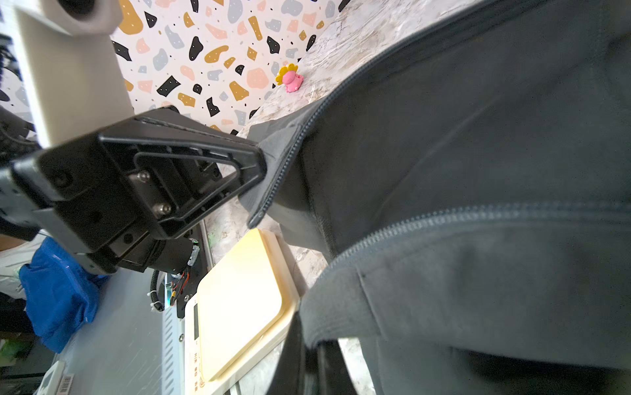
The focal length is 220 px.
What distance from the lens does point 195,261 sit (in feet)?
1.311

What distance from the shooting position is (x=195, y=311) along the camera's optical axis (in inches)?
12.50

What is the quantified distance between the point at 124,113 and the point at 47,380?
662mm

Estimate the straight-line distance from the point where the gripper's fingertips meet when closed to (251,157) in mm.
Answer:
77

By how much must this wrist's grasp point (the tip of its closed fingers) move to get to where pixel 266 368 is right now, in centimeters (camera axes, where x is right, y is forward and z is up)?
(-4.7, 14.5, -12.5)

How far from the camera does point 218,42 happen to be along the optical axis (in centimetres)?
55.5

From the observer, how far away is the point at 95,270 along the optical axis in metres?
0.119

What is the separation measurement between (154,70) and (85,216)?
22.26 inches

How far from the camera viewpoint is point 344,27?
530 mm

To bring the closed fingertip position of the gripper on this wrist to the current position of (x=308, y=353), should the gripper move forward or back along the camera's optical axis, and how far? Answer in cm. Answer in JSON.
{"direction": "back", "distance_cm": 2.4}

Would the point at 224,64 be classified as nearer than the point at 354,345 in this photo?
No

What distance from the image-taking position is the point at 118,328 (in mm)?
460

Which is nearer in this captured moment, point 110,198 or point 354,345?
point 110,198

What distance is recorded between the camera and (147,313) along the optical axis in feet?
1.385

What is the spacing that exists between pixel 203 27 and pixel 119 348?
66.7 cm

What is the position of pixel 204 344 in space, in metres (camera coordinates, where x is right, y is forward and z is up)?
(-0.125, 0.261, -0.165)

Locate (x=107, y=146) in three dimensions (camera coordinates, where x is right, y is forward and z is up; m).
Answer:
(-0.100, 0.109, 0.022)

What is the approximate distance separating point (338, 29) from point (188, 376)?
2.252ft

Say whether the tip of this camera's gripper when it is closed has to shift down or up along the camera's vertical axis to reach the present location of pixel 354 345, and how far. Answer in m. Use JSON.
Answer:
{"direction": "down", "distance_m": 0.078}

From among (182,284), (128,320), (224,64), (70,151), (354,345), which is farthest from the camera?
(224,64)

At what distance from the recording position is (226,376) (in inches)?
9.42

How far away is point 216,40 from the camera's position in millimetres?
552

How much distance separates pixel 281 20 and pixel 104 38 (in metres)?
0.593

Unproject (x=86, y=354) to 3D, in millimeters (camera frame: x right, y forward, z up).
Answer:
(-495, 489, -330)

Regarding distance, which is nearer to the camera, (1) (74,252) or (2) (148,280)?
(1) (74,252)

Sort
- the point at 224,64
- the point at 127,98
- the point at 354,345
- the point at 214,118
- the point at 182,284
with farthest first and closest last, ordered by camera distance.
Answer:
the point at 214,118, the point at 224,64, the point at 182,284, the point at 354,345, the point at 127,98

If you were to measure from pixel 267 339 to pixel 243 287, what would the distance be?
6.2 cm
